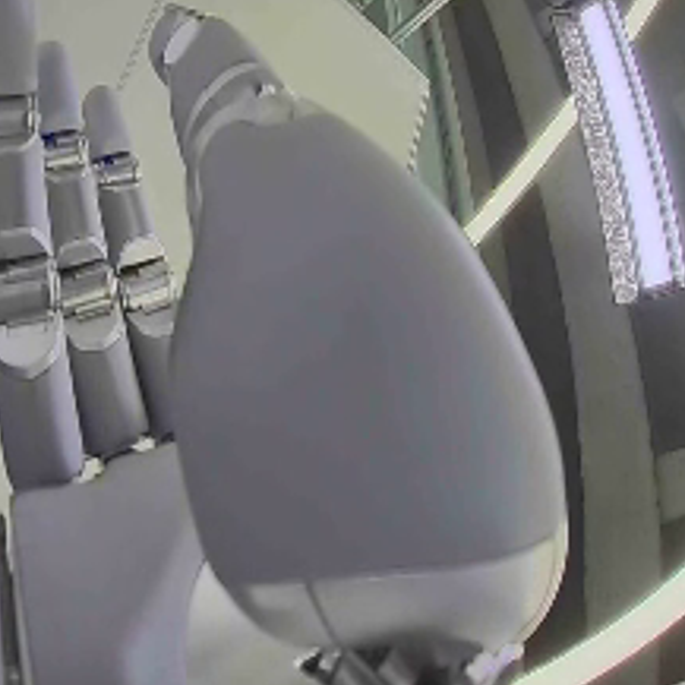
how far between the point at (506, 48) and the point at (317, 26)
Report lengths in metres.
1.79
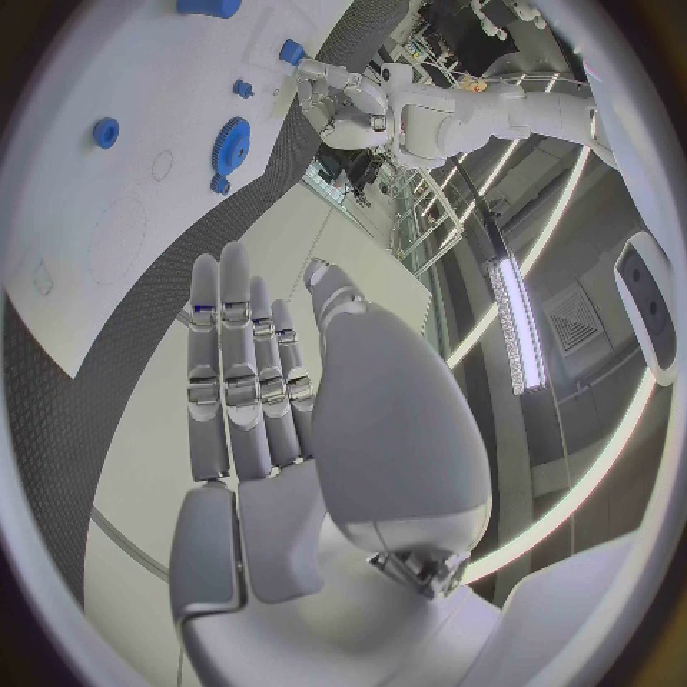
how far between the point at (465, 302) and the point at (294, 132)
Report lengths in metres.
2.57
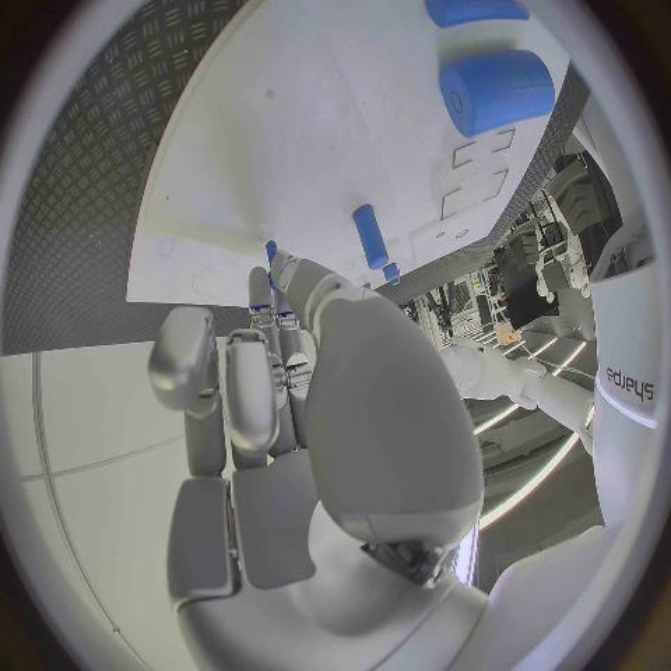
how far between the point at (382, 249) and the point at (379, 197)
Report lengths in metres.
0.04
